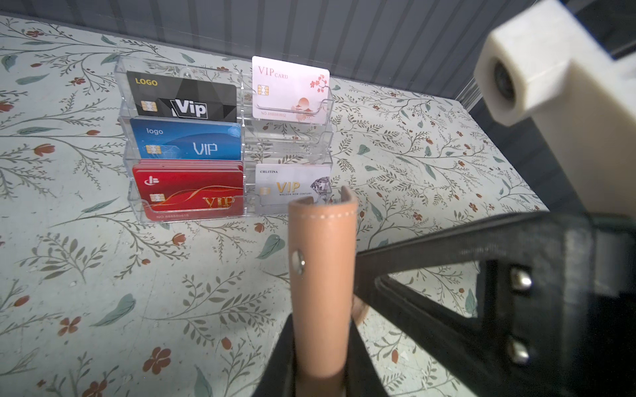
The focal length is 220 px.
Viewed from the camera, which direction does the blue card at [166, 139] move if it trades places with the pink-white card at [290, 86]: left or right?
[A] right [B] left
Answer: [A]
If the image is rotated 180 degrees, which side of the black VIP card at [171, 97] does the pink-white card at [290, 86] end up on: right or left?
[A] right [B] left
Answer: [B]
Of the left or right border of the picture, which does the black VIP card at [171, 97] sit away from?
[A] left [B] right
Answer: [B]
